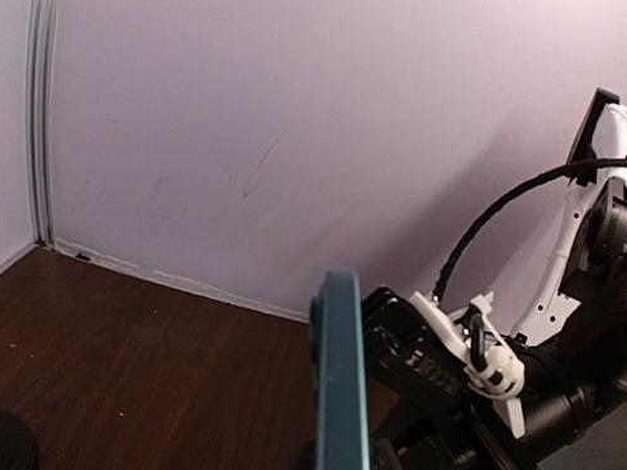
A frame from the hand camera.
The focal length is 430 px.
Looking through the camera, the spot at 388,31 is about 50.7 centimeters away.
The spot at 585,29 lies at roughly 45.3 centimeters from the camera.
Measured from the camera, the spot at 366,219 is 62.0 centimeters away.
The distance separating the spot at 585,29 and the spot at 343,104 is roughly 36.0 centimeters.
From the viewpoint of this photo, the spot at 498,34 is 48.3 centimeters away.
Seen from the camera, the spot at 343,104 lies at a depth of 55.7 centimeters.
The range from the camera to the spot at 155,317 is 56.8 centimeters.
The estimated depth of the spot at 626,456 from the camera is 43.7 centimeters.
